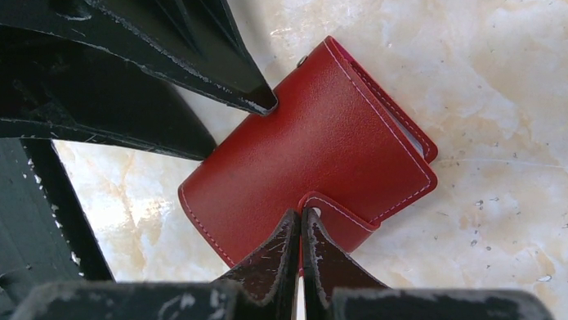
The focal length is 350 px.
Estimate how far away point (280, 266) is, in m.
0.087
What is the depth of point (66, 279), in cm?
22.9
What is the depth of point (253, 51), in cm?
16.6
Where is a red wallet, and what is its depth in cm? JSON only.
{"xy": [335, 155], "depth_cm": 14.8}
